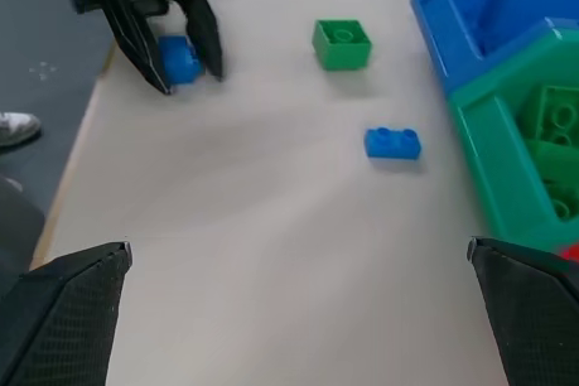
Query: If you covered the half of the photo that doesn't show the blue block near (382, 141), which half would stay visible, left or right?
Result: right
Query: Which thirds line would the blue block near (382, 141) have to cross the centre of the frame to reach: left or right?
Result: left
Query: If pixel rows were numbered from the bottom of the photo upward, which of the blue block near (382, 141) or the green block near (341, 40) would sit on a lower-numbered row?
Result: the blue block
